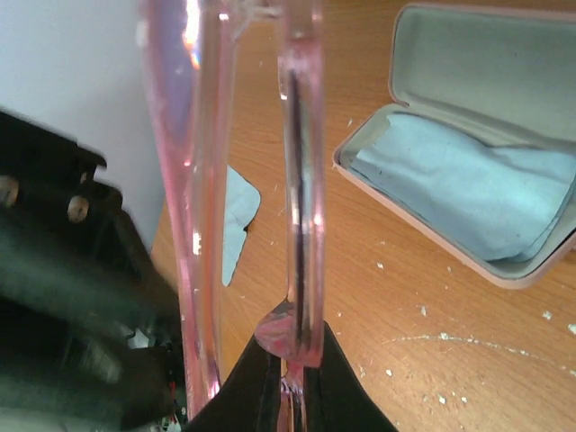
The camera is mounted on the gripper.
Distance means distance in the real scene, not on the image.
**What is the distance between point (503, 364) and point (250, 204), measured point to point?**
30.9cm

**Is point (427, 72) or is point (229, 294) the farther one from the camera?**
point (229, 294)

**For this image, determine the depth of point (400, 198).**
23.6cm

**which one is more distant point (389, 142) or point (503, 364)**
point (389, 142)

**Say whether point (250, 204) sits closer to the lens than point (484, 409) does.**
nope

**How far are point (427, 72) and point (389, 142) from each other?**
5.6cm

